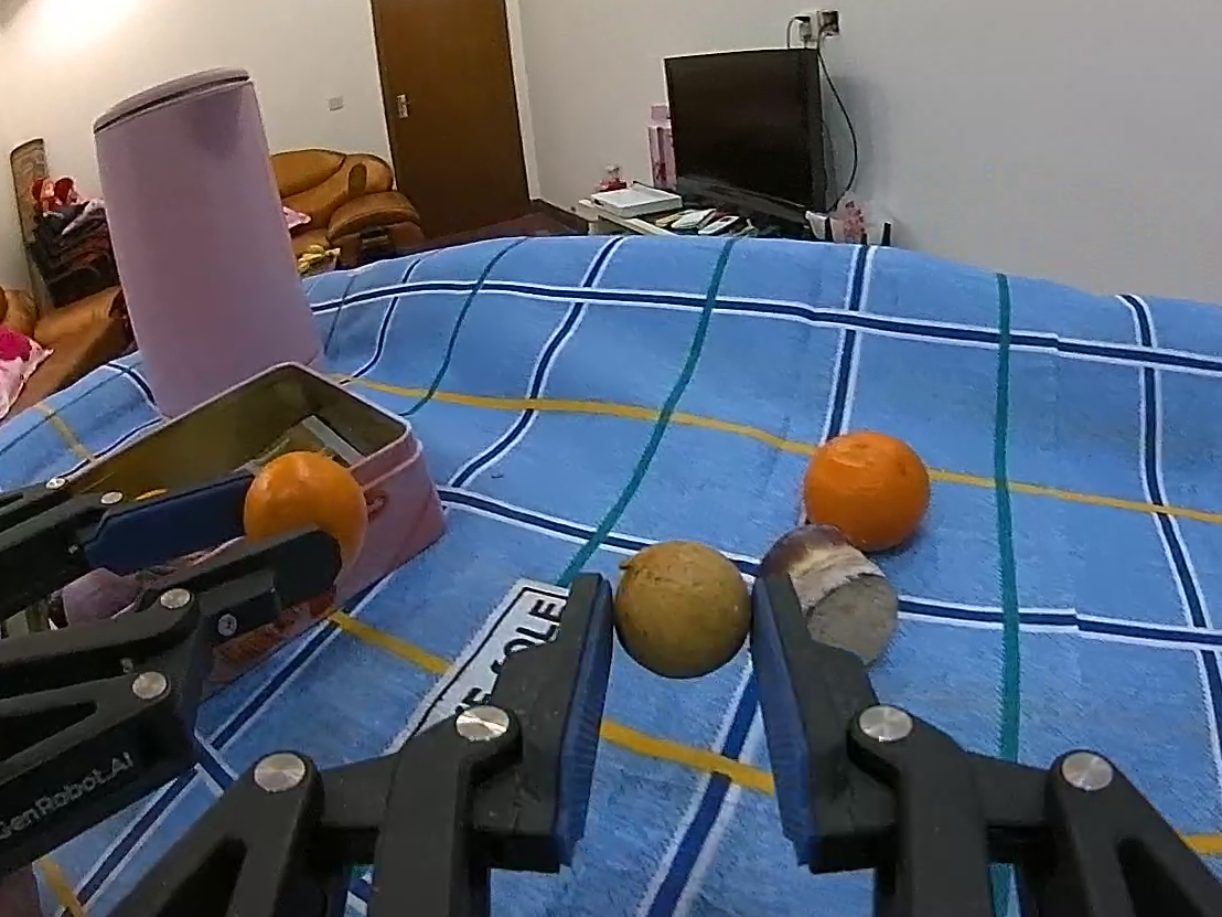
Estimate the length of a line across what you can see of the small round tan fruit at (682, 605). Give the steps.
Physical size ≈ 2.4 cm
Endpoints: (682, 542), (682, 678)
Size in pixels = 678 − 542 = 136 px
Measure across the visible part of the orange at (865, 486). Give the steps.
Physical size ≈ 4.6 cm
Endpoints: (813, 456), (921, 518)
Size in pixels = √((921 − 813)² + (518 − 456)²) = 125 px
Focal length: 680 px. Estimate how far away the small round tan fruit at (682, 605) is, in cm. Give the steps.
Distance = focal length × physical size / size in pixels = 680 × 2.4 / 136 = 12.0 cm
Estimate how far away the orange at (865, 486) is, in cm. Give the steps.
Distance = focal length × physical size / size in pixels = 680 × 4.6 / 125 = 25.0 cm
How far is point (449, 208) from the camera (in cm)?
413.7
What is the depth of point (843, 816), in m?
0.066
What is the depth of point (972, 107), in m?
1.282
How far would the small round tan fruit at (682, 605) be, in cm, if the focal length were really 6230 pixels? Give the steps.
Distance = focal length × physical size / size in pixels = 6230 × 2.4 / 136 = 109.9 cm
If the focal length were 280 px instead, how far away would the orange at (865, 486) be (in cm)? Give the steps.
Distance = focal length × physical size / size in pixels = 280 × 4.6 / 125 = 10.3 cm
